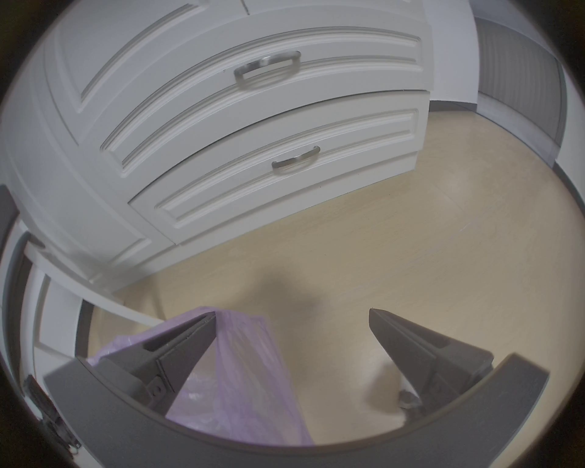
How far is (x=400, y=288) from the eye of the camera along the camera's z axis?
26.5 cm

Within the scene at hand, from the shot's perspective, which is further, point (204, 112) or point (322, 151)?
point (322, 151)

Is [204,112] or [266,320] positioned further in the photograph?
[266,320]

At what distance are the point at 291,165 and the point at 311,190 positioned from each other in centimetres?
9.8

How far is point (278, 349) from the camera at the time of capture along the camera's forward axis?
0.859 feet

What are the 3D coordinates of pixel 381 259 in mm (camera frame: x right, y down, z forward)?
(191, 54, 311)

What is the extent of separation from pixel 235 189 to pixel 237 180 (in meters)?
0.02

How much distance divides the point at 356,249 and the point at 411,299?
0.519ft

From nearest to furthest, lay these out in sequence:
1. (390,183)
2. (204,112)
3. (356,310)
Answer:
(204,112)
(356,310)
(390,183)

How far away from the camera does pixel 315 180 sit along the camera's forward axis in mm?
375

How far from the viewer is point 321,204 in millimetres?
449

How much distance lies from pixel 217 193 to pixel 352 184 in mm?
358

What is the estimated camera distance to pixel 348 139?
0.31 m

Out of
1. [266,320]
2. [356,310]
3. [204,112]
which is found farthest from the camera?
[266,320]

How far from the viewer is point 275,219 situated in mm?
455

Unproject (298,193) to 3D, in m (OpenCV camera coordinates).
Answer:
(0.015, -0.105, 0.404)

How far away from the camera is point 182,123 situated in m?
0.20

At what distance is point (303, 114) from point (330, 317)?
0.39 metres

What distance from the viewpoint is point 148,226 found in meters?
0.33

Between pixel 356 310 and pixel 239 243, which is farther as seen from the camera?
pixel 239 243

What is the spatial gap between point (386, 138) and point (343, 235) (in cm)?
27.3

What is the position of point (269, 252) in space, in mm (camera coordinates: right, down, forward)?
(-61, 47, 402)

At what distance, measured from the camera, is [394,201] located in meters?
0.39
